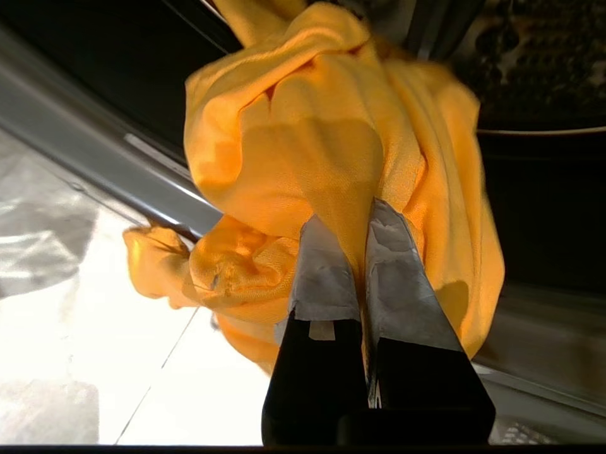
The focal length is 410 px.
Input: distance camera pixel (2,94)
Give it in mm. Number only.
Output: 277
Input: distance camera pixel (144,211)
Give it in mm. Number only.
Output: 330
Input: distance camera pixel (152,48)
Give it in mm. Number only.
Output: 255
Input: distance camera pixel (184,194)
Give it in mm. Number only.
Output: 329
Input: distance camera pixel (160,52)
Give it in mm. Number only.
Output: 257
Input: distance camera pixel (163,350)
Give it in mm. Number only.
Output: 586
